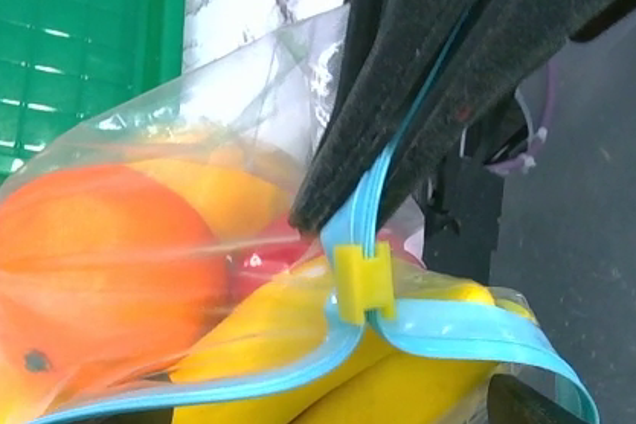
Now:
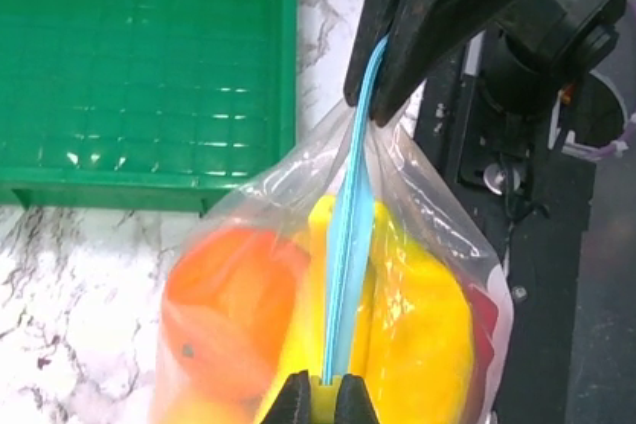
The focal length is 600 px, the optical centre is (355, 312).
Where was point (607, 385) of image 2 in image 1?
hidden
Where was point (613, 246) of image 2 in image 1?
[520, 269]
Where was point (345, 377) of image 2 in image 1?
moved
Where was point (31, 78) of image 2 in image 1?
out of view
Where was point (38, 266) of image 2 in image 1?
out of view
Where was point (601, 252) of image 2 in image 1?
[509, 275]
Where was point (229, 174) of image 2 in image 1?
hidden
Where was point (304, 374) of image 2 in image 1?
moved
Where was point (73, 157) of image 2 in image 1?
out of view
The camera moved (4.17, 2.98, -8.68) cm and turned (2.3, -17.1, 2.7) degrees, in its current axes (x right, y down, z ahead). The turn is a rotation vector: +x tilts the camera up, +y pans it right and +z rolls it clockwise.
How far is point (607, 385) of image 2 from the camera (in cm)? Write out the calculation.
Match in image 1: hidden, so can't triangulate
Estimated depth ~ 45.0 cm
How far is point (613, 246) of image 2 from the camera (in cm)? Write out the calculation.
Match in image 1: (520, 269)
Lens distortion: small
Corrected for the turn = (520, 269) rotated by (-2.3, 17.1, -2.7) degrees = (734, 276)
Parallax in x = 734 - 613 = 121 px
Pixels from centre = 734 - 355 = 379 px
Depth = (focal length * move right - pixels from centre * move ahead) / parallax = (600 * 4.17 - 379 * (-8.68)) / 121 = (2502 - (-3289.72)) / 121 = 5791.72 / 121 = 47.9 cm
